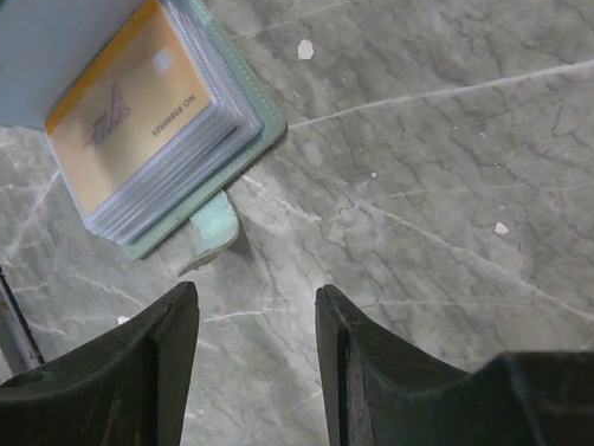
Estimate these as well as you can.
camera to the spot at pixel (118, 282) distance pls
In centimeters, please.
23.4 cm.
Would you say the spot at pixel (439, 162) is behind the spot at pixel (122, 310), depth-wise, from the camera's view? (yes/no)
No.
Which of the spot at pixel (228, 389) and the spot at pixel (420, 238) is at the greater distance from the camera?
The spot at pixel (228, 389).
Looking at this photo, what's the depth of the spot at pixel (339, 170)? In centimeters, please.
18.2 cm.
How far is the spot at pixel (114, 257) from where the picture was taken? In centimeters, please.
23.3 cm.
